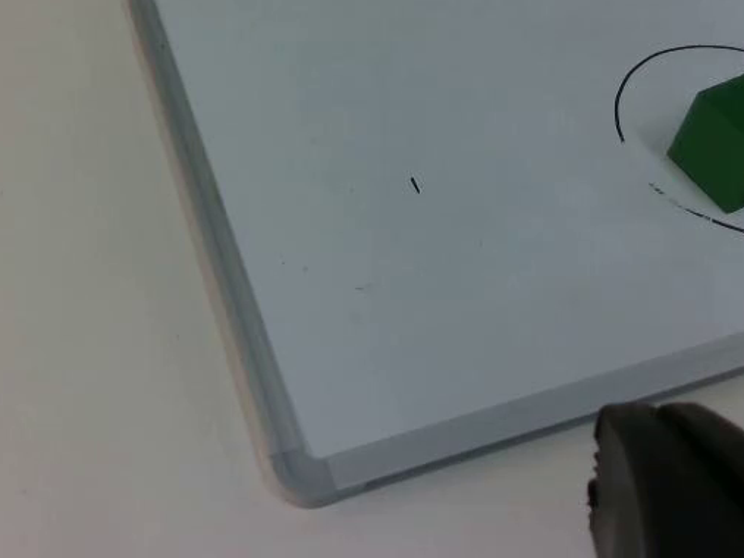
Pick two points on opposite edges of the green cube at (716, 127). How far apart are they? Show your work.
Actual size ≈ 6.5 cm
Endpoints: (716, 85), (716, 204)
Size in the image = 204 - 85 = 119 px
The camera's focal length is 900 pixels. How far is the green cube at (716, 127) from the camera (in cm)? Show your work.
Depth = focal length * actual size / size in the image = 900 * 6.5 / 119 = 49.2 cm
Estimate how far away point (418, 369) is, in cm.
43.1
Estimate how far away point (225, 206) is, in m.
0.497
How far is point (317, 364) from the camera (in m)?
0.433
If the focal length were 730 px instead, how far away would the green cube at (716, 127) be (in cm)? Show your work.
Depth = focal length * actual size / size in the image = 730 * 6.5 / 119 = 39.9 cm
